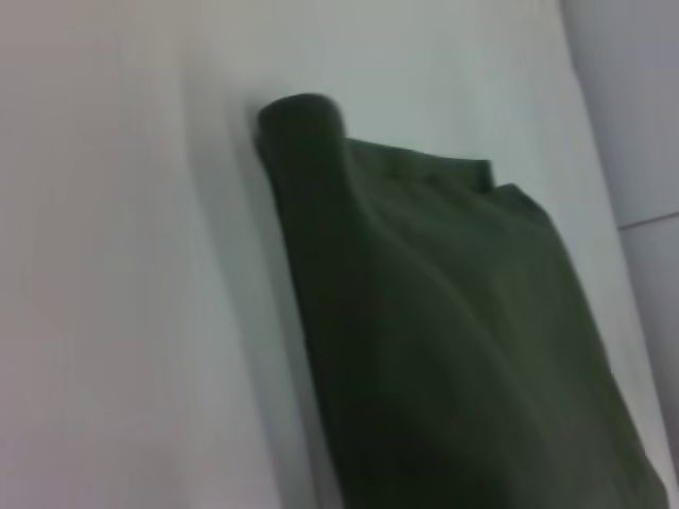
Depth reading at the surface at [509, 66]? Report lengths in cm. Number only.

55.4

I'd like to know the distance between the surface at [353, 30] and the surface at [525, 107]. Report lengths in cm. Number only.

28.0

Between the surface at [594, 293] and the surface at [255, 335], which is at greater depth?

surface at [594, 293]

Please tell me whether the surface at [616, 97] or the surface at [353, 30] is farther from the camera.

surface at [616, 97]

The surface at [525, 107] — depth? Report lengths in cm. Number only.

56.3

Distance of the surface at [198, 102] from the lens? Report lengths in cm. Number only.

22.1

